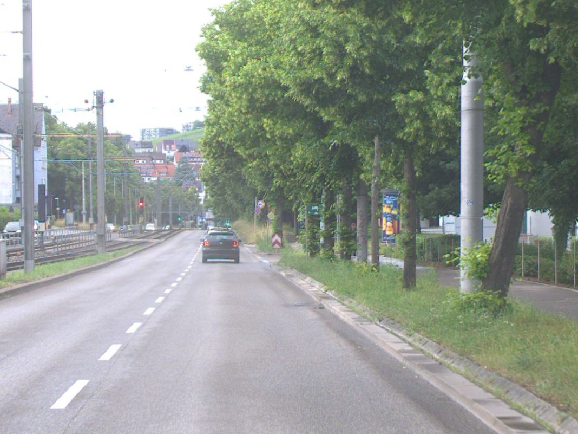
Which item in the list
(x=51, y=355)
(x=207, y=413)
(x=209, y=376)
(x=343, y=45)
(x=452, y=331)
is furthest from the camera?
(x=343, y=45)

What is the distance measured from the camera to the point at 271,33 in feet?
184

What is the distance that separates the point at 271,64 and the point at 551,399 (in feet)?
126

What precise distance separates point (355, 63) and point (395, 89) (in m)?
1.03

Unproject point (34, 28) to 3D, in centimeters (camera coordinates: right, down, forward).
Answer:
(-733, -539, 5338)

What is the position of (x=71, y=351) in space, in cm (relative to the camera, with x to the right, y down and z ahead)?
(-261, 161, 2225)

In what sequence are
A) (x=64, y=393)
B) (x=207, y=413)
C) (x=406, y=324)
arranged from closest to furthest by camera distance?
(x=207, y=413) < (x=64, y=393) < (x=406, y=324)

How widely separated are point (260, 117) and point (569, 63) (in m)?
38.8

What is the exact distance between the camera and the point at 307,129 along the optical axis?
207 feet

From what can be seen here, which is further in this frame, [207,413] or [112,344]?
[112,344]

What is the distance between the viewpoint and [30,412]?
14925 mm

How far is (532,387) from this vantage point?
15.7 meters

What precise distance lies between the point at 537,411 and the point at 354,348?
30.0 feet

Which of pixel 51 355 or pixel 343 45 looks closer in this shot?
pixel 51 355

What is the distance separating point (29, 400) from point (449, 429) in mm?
3871

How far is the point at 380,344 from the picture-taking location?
79.8ft

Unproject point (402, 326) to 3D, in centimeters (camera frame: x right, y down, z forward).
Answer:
(162, 156, 2660)

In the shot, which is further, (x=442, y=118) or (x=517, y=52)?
(x=442, y=118)

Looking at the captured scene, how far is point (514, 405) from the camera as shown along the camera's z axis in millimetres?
15085

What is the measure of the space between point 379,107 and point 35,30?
17.3m

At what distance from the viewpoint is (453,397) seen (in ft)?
54.8

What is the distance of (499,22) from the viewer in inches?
1047

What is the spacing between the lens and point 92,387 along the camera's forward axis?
17.2m
